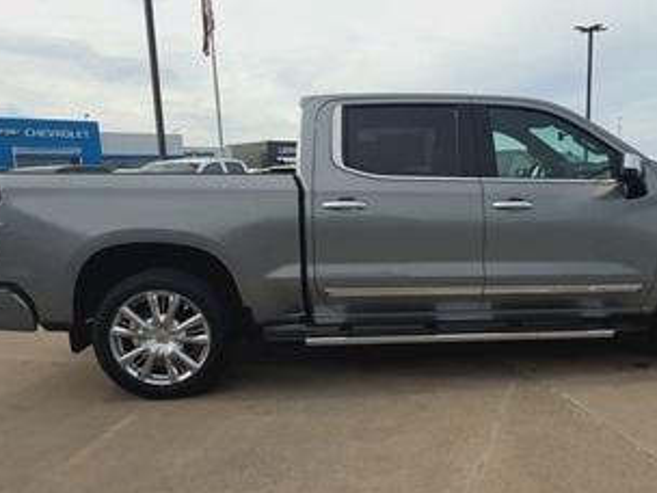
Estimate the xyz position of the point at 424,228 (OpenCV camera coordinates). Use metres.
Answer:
(0.66, -0.12, 4.29)

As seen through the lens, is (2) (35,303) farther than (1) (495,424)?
Yes

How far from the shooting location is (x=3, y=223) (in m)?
4.51

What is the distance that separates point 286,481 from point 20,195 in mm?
2602

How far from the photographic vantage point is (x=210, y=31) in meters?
22.2

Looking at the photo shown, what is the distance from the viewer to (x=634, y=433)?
330cm

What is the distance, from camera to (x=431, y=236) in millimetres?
4302

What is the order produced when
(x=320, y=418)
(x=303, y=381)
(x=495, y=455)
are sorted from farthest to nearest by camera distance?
(x=303, y=381)
(x=320, y=418)
(x=495, y=455)

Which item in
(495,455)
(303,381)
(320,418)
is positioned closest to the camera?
(495,455)

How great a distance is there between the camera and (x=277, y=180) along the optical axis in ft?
14.6

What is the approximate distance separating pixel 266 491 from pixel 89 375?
264cm

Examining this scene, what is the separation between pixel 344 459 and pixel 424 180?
6.35 feet

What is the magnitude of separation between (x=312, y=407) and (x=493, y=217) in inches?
68.4

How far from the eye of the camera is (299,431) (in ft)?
12.4

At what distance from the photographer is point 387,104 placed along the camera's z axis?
454cm

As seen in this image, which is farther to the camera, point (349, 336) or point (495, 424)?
point (349, 336)

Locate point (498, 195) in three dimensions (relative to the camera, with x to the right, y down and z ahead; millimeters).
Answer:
(1172, -352, 4277)

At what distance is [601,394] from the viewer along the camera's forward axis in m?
3.91

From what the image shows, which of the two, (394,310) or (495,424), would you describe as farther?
(394,310)

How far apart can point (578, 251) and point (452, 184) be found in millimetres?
1000

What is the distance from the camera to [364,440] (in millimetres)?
3575

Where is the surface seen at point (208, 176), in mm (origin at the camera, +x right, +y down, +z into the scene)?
(-750, -456, 4461)

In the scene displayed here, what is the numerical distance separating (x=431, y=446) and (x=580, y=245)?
183 centimetres
